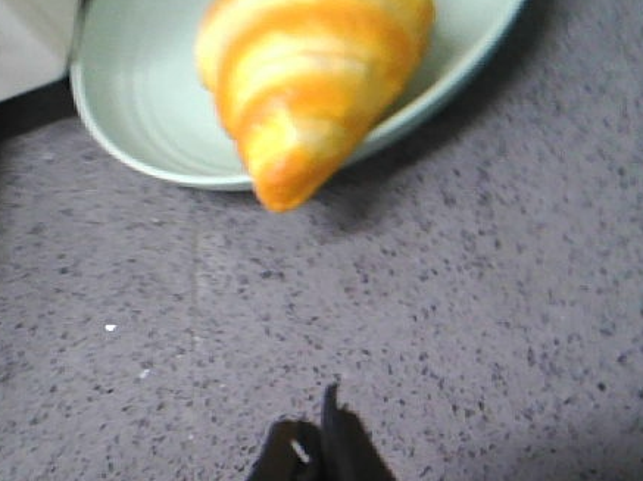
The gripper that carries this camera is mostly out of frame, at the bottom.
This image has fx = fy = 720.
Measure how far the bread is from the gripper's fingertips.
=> approximately 0.138 m
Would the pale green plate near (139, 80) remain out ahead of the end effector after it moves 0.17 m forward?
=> yes
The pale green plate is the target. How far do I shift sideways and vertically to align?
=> 0.077 m left and 0.039 m up
